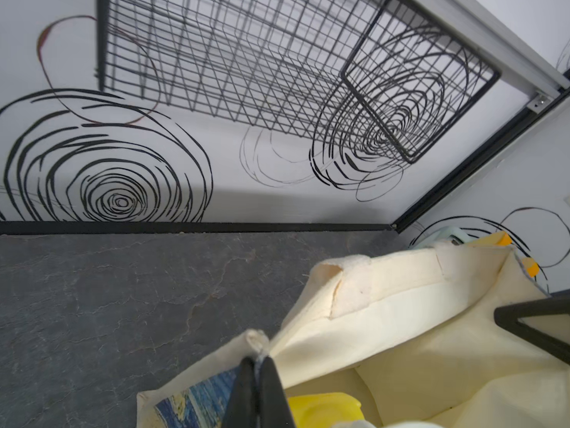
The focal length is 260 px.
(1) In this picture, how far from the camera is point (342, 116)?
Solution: 0.460 m
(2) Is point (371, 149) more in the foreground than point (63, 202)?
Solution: nope
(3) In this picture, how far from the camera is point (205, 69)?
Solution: 0.317 m
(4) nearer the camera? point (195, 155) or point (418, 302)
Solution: point (418, 302)
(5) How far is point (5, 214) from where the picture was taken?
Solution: 0.330 m
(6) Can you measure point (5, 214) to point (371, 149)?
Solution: 0.631 m
